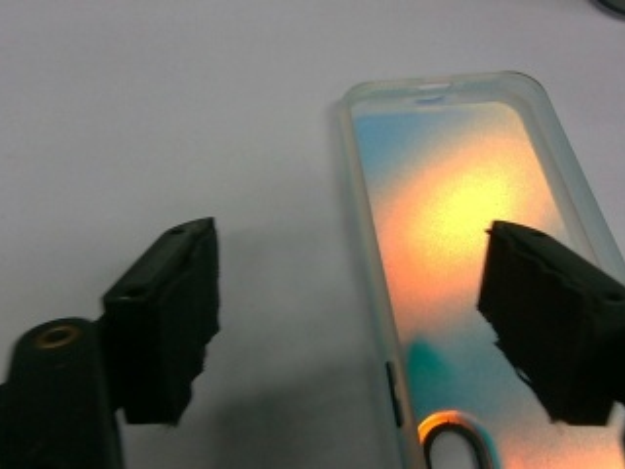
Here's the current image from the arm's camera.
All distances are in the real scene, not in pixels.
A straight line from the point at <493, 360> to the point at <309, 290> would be 5.6 cm long.
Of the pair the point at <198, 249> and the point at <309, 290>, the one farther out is the point at <309, 290>.
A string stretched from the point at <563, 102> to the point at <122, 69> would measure 17.2 cm.
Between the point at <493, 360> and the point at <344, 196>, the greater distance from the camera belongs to the point at <344, 196>.
